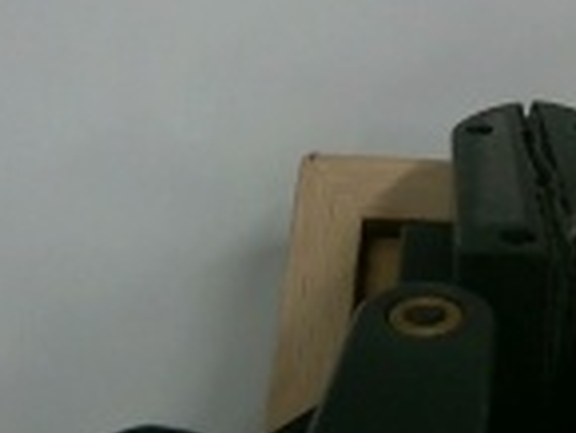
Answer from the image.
What's the distance to pixel x=172, y=1 from the camera position in mm? No need to be exact. Number only. 165
Find which of pixel x=117, y=391 and pixel x=339, y=427 lies farther from the camera. pixel x=117, y=391
Camera distance of pixel x=113, y=327 in mm? No need to be exact. Number only. 143
Find the depth of pixel x=144, y=212. Answer in mm. No need to be exact. Number only. 149
depth of pixel x=129, y=399
Answer in mm. No need to be exact. Number only. 138
